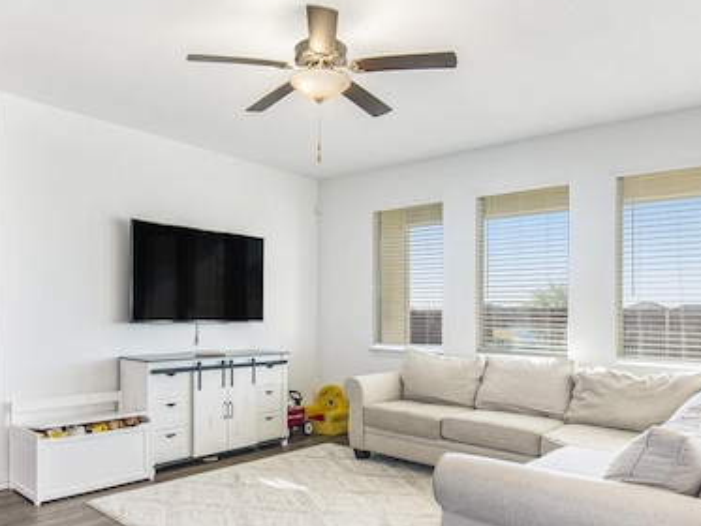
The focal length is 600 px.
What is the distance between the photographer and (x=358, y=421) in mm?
4809

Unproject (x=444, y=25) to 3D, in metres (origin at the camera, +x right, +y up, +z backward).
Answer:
(0.46, 1.20, -3.18)

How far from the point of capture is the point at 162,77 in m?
3.78

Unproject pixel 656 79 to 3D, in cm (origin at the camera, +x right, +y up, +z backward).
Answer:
(188, 112, -399)

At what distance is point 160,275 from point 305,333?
6.74 feet

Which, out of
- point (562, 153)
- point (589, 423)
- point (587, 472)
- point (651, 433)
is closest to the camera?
point (651, 433)

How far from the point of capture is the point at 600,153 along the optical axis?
490 centimetres

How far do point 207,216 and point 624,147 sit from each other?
3458 mm

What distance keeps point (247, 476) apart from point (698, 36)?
12.7 ft

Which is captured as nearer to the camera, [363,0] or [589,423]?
[363,0]

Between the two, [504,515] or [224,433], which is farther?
[224,433]

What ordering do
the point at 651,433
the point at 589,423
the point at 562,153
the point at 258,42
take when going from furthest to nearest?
the point at 562,153, the point at 589,423, the point at 258,42, the point at 651,433

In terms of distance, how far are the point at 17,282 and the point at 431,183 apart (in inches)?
146

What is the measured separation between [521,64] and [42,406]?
3895 mm

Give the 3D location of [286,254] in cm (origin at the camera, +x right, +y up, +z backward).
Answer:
(-69, 8, -629)

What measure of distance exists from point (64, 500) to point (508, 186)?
4.22 metres

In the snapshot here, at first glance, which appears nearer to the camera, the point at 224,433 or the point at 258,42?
the point at 258,42

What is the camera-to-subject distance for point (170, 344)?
16.7 ft

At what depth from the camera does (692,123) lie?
4535 mm

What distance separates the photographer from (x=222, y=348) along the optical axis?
218 inches

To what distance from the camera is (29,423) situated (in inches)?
156

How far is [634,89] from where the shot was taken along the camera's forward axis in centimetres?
415

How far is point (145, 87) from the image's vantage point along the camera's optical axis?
155 inches
